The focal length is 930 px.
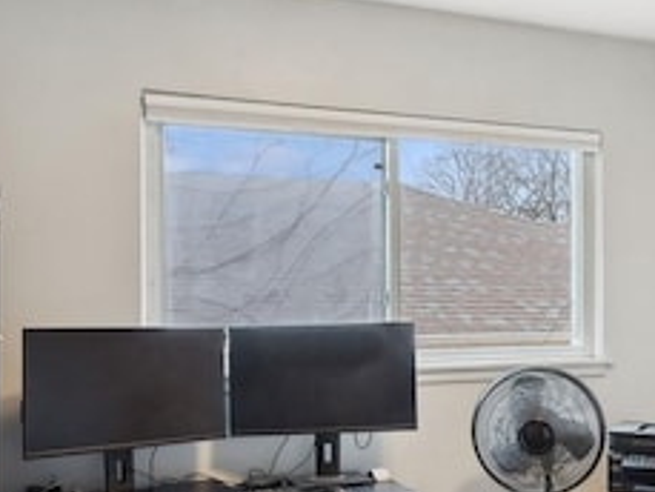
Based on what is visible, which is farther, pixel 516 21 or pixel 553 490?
pixel 516 21

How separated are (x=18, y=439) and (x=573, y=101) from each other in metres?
2.39

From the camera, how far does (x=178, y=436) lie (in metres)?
2.87

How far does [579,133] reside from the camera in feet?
12.2

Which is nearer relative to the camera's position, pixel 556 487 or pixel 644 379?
pixel 556 487

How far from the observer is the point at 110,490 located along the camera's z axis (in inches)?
115

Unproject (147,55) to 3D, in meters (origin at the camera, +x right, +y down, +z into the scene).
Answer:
(-0.57, -0.61, 3.23)

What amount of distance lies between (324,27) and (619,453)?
1.89 meters

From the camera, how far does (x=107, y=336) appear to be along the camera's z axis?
2852 mm

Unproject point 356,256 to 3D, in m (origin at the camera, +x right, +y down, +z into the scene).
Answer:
(0.12, 0.04, 3.46)

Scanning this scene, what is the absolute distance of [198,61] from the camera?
10.8 ft

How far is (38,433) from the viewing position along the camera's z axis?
2.74 metres

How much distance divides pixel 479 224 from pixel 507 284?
0.27m

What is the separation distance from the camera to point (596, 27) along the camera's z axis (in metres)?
3.68

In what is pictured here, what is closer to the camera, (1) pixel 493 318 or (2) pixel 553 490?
(2) pixel 553 490

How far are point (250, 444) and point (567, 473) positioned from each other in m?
1.09

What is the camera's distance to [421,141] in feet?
11.6

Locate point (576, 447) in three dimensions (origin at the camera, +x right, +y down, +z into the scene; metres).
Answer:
(0.85, 0.68, 3.01)

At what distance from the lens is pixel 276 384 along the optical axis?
10.00 ft

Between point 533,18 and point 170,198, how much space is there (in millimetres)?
1543

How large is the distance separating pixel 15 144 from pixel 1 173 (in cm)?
10
